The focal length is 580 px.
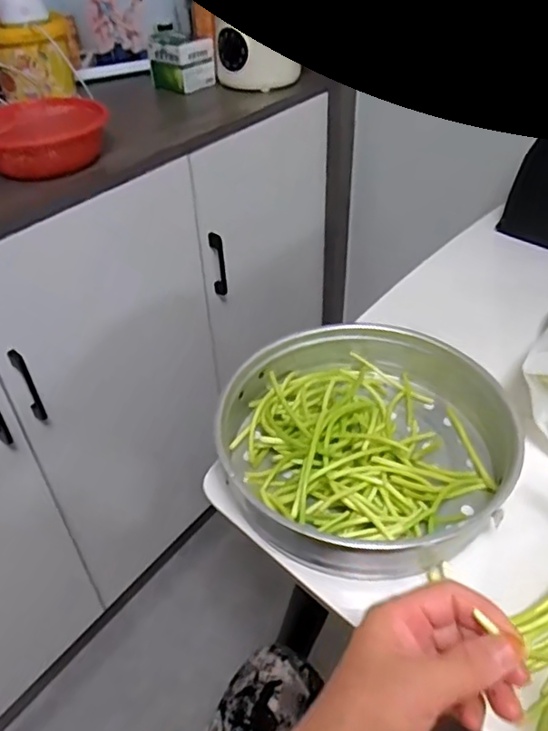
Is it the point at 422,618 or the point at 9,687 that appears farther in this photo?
the point at 9,687

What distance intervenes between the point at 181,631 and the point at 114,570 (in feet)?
0.696

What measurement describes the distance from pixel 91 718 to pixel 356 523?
0.912m

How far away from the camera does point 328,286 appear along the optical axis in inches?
53.40

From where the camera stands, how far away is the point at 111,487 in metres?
1.015

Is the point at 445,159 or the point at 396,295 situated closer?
the point at 396,295

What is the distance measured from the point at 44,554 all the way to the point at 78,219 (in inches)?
22.30

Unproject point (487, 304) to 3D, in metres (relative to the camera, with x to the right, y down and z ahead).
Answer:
(0.276, -0.079, 0.754)

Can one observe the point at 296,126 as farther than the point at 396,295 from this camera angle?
Yes

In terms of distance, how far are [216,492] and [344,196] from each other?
88.2 cm

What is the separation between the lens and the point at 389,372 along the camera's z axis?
2.078 ft

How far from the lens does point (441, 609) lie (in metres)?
0.309

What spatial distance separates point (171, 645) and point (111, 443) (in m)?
0.489

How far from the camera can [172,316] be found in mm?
974

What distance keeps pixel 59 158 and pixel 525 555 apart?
27.15 inches

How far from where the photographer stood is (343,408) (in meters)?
0.553

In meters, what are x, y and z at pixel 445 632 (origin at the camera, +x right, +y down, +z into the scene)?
(0.092, 0.144, 0.314)

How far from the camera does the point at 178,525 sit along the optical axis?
120.3 centimetres

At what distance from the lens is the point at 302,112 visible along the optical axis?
3.401ft

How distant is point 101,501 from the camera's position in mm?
1012

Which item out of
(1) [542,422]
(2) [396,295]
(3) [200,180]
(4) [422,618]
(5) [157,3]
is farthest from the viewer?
(5) [157,3]

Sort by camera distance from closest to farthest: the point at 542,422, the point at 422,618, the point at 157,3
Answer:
the point at 422,618
the point at 542,422
the point at 157,3

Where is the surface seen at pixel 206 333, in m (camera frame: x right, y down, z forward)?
(-0.123, -0.058, 1.059)
